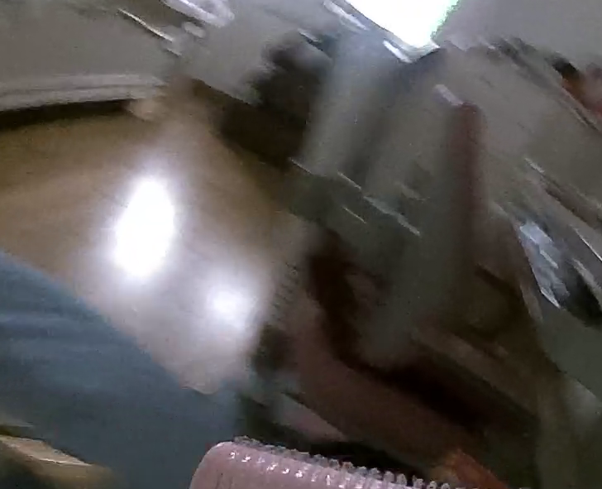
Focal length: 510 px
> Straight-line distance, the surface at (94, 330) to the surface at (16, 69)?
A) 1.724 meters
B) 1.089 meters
A)
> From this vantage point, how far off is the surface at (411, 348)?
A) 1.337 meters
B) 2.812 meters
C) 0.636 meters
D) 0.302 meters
C)
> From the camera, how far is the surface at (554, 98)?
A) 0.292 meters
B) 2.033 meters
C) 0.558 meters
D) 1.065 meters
B)
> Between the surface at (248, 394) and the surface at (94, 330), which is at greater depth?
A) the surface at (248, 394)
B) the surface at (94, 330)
A)
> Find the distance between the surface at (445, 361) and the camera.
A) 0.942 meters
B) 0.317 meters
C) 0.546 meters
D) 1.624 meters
C)
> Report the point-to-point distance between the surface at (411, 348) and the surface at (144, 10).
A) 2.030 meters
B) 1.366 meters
A)
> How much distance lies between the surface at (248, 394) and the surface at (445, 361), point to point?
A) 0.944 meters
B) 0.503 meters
B)
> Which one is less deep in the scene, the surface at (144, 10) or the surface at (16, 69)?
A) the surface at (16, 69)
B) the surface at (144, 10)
A)
